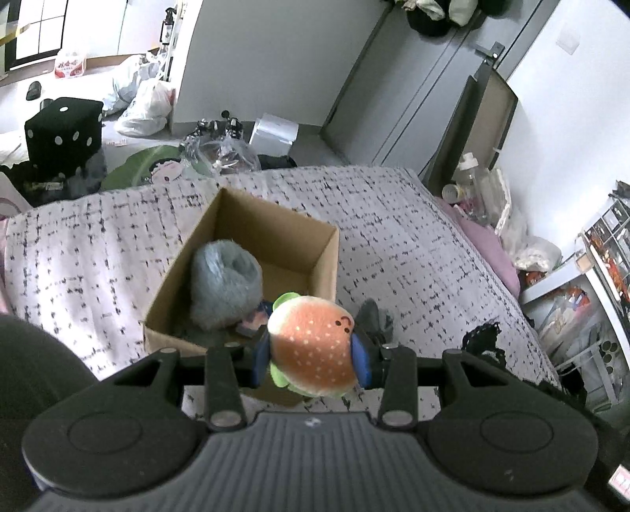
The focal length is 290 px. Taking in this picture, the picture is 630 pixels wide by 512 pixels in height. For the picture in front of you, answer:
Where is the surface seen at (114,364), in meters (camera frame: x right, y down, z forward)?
(-0.202, 0.104, 0.238)

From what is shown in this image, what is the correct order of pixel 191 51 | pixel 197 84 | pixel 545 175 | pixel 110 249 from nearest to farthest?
1. pixel 110 249
2. pixel 545 175
3. pixel 191 51
4. pixel 197 84

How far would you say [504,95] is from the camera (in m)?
0.739

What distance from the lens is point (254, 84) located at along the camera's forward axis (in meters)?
1.214

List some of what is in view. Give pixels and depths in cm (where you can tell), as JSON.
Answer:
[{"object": "orange hamburger plush", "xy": [312, 347], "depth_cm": 12.6}, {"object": "pink pillow", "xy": [488, 252], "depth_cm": 67.9}, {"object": "fluffy grey-blue plush", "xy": [226, 289], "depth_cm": 26.3}, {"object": "open cardboard box", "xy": [275, 224], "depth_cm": 35.3}, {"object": "partly hidden blue packet", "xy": [252, 321]}, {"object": "black dice-patterned cube", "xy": [63, 133]}]

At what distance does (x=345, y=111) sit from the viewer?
152.4 centimetres

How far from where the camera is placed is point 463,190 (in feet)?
2.726

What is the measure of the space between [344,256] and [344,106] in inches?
54.86

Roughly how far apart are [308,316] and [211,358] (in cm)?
5.8

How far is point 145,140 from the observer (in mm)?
1108

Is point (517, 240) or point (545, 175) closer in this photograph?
point (517, 240)

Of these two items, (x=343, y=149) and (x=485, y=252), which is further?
(x=343, y=149)

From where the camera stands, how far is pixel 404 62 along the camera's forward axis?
113.8cm

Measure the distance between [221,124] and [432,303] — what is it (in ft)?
3.945

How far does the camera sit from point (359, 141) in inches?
59.07

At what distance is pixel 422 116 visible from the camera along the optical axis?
1173mm

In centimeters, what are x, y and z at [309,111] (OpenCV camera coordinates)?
(-1.4, -86.7, 152.0)

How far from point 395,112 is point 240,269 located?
1.327m
